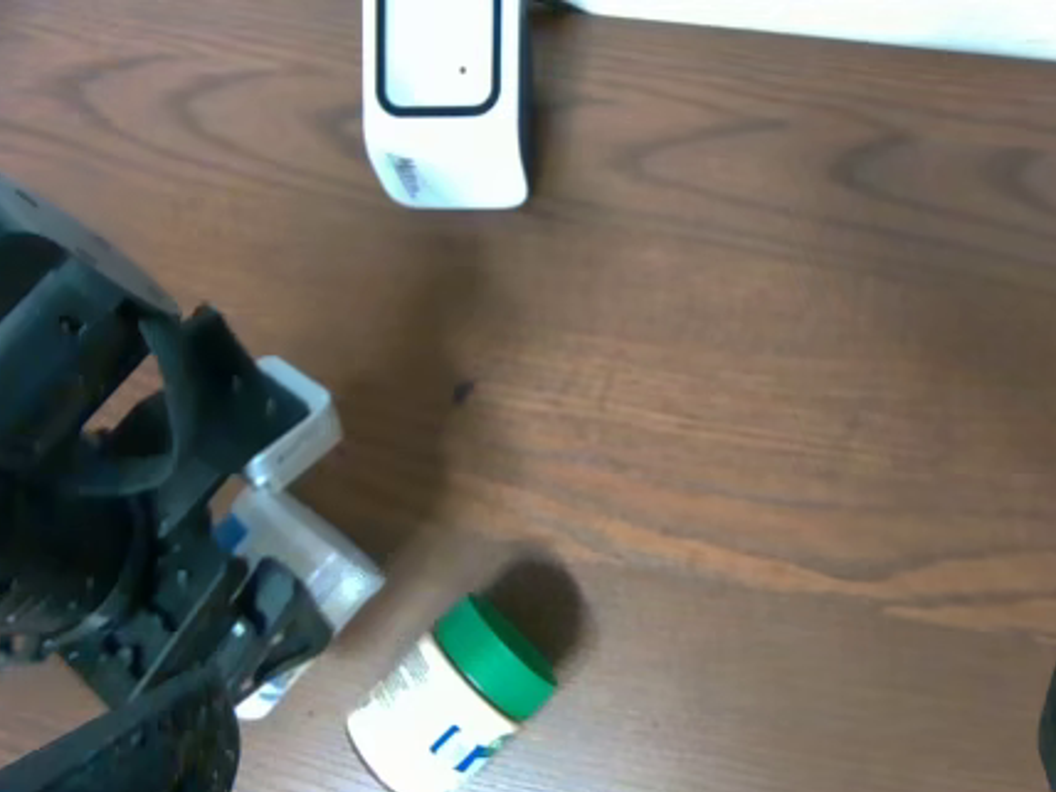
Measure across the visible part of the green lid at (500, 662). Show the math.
Actual size ≈ 6.2 cm
Opposite edges: (449, 611), (541, 704)
Size in the image = √((541 - 449)² + (704 - 611)²) = 131 px
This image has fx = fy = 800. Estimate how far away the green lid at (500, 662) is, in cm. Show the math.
Distance = focal length × actual size / size in the image = 800 × 6.2 / 131 = 37.9 cm
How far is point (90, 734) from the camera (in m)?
0.074
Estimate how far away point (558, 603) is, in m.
0.437
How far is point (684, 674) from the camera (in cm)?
42.2
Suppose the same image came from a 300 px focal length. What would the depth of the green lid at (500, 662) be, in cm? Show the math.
Distance = focal length × actual size / size in the image = 300 × 6.2 / 131 = 14.2 cm
